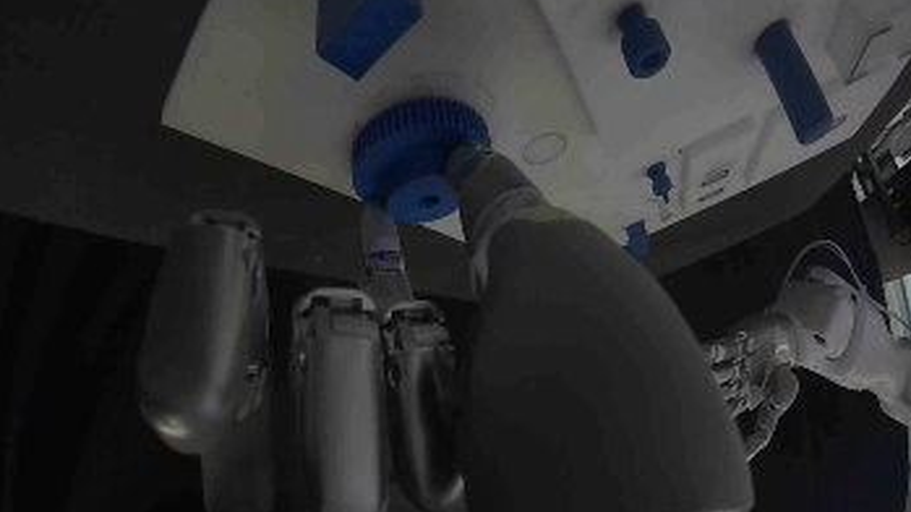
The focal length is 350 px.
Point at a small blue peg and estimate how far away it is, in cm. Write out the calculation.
Location: (643, 43)
Opposite edges: (625, 9), (656, 72)
Apparent span = √((656 - 625)² + (72 - 9)²) = 70 px
Physical span ≈ 1.7 cm
Distance from the camera = focal length × physical span / apparent span = 350 × 1.7 / 70 = 8.5 cm
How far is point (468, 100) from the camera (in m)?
0.128
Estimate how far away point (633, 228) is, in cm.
30.4
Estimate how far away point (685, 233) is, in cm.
40.2
